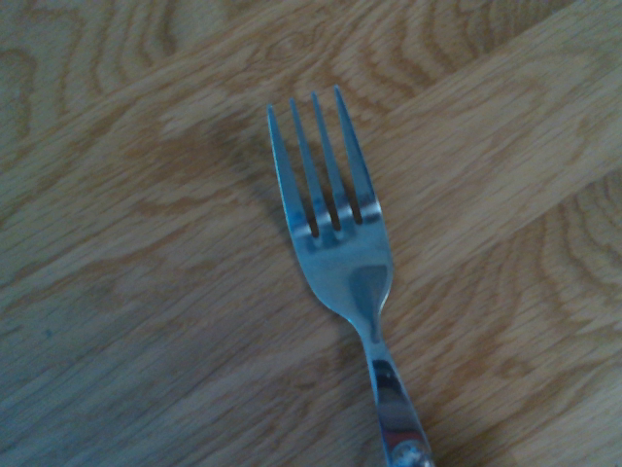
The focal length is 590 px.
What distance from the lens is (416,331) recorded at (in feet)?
0.558

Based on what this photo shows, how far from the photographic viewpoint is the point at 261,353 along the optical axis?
16.9cm

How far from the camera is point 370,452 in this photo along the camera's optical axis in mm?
165

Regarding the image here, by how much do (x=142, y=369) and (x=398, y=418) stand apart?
7.3 centimetres

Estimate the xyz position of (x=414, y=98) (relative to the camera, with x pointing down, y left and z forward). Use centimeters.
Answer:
(-4.0, -3.2, 18.2)

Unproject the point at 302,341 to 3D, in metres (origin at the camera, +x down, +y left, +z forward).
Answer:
(0.033, 0.003, 0.170)

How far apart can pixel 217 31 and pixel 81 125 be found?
51 mm

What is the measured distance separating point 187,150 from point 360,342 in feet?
0.253

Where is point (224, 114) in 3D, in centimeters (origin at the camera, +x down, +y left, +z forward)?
(-3.5, 2.7, 18.1)

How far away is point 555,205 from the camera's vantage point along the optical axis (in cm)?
17.6

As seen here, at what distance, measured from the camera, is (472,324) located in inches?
6.71

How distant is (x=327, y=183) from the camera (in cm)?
17.7

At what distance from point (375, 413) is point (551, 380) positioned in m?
0.051

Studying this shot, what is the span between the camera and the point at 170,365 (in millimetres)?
168

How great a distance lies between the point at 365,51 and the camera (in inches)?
7.27

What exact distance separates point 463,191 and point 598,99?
51 mm

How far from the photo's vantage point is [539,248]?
0.571ft

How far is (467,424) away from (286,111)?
0.106m
